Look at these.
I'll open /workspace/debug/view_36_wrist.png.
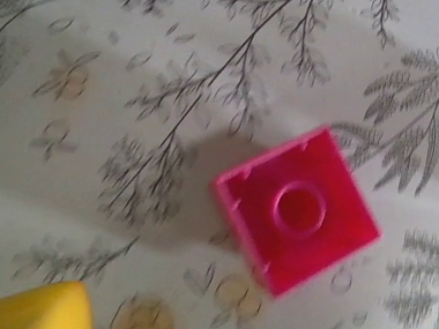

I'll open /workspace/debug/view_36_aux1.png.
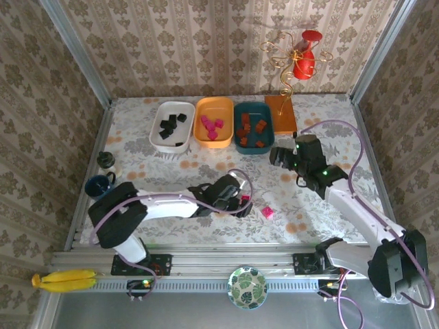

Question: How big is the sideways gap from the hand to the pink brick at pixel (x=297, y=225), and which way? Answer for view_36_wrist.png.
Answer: 5 mm to the right

